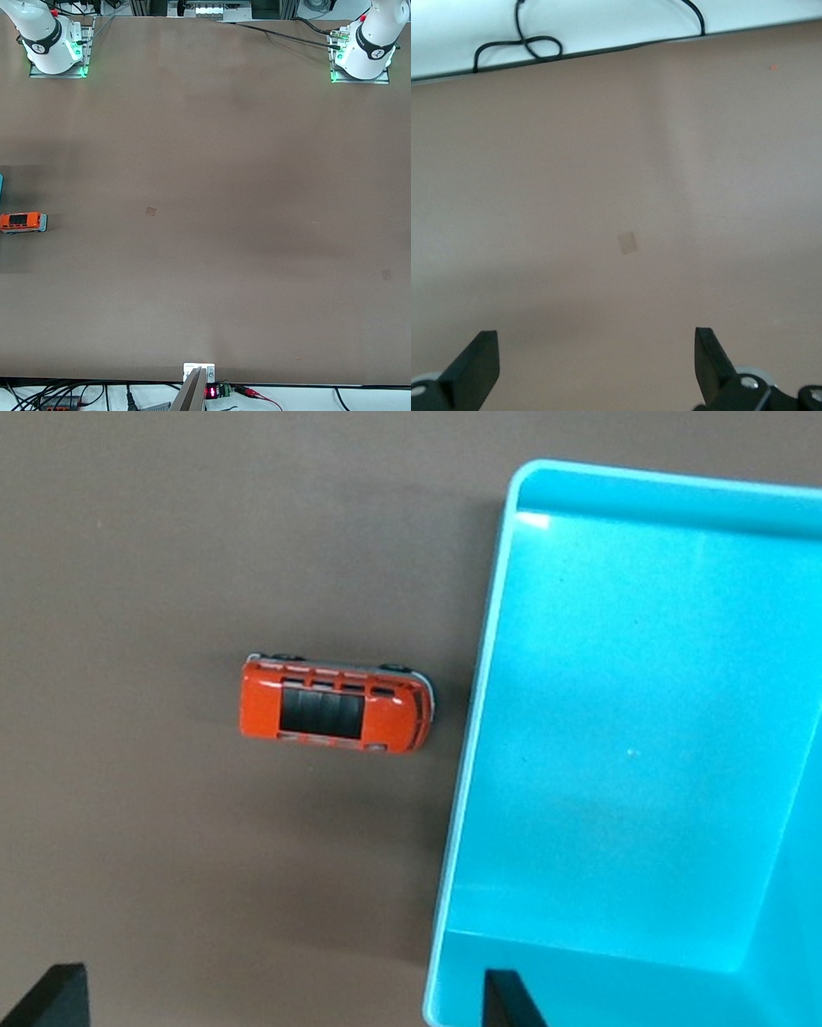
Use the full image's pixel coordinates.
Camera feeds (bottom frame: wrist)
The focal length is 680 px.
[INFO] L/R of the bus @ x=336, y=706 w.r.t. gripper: Right
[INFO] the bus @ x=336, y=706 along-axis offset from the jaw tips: 9.7 in
